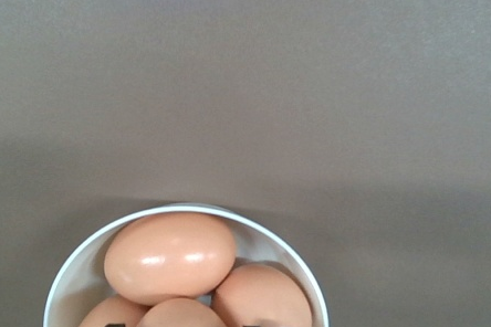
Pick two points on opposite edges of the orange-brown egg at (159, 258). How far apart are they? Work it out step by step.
Actual size ≈ 5.8 cm
Endpoints: (105, 267), (234, 246)
Size in the image = √((234 − 105)² + (267 − 246)²) = 131 px
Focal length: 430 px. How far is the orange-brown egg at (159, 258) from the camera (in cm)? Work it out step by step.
Depth = focal length × actual size ÷ size in the image = 430 × 5.8 ÷ 131 = 19.0 cm
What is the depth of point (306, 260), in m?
0.218
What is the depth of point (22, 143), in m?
0.204
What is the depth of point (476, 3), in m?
0.188
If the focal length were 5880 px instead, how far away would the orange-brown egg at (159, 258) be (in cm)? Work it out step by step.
Depth = focal length × actual size ÷ size in the image = 5880 × 5.8 ÷ 131 = 260.3 cm
